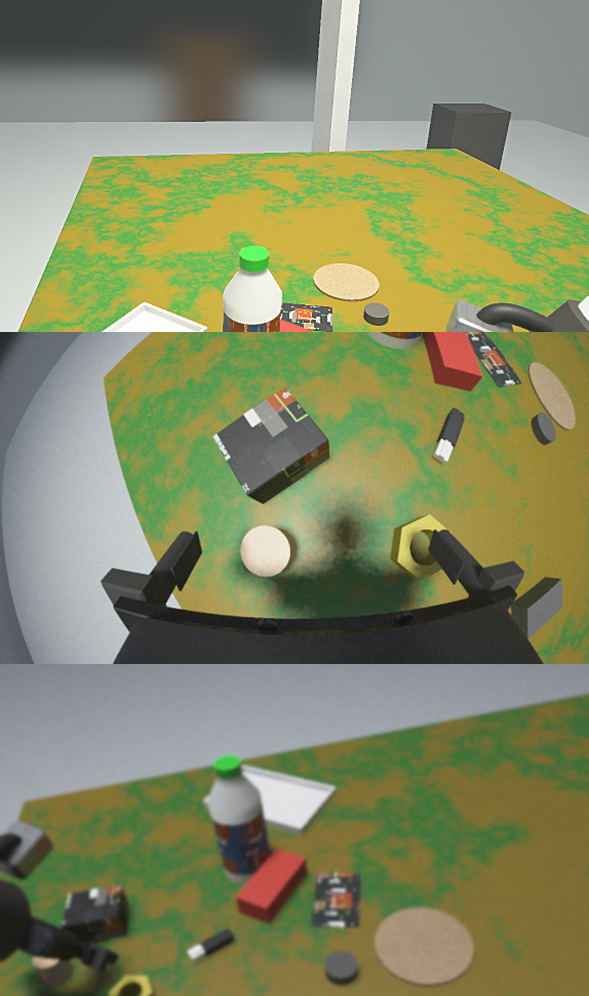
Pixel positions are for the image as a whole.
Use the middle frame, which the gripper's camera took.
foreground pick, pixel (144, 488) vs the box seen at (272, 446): The box seen at (272, 446).
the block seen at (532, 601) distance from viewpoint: 4 in.
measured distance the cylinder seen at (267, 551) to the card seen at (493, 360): 12 in.
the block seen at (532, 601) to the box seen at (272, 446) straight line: 10 in.
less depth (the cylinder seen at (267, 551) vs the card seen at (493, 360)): The cylinder.
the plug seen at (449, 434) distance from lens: 6 in.
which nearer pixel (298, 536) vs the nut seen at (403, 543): The nut seen at (403, 543).
